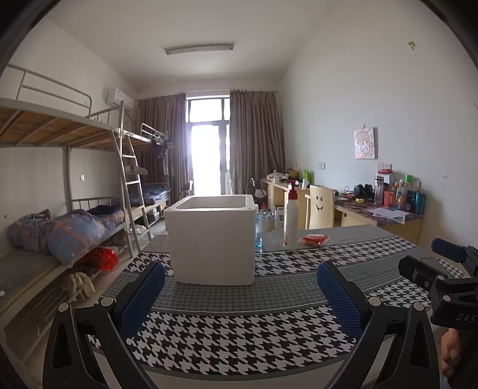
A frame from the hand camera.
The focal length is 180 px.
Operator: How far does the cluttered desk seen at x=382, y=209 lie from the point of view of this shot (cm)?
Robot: About 94.5 cm
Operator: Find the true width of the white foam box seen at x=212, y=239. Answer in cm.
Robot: About 16.6 cm
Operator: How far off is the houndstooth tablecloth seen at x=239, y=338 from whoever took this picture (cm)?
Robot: About 21.8 cm
